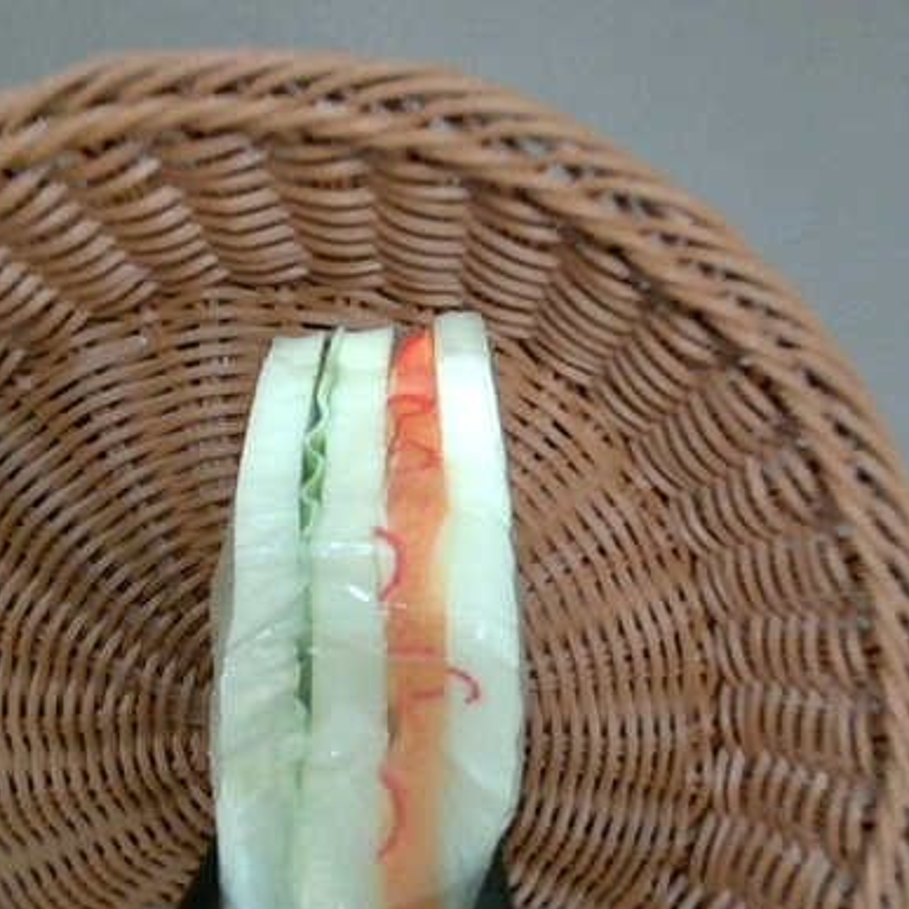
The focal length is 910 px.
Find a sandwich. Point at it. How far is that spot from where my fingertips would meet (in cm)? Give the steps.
Where the fingertips would meet: pixel (364, 867), depth ≈ 16.3 cm
Sandwich: pixel (372, 705), depth ≈ 14.0 cm
Ahead = object depth − fingertip depth = 14.0 − 16.3 = -2.3 cm
Right of the fingertips ≈ 0.3 cm
Down from the fingertips ≈ -3.2 cm
Distance = √(ahead² + right² + down²) = √((-2.3)² + 0.3² + (-3.2)²) = 4.0 cm
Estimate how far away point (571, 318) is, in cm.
20.5
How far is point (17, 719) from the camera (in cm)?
23.6
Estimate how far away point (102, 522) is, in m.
0.227
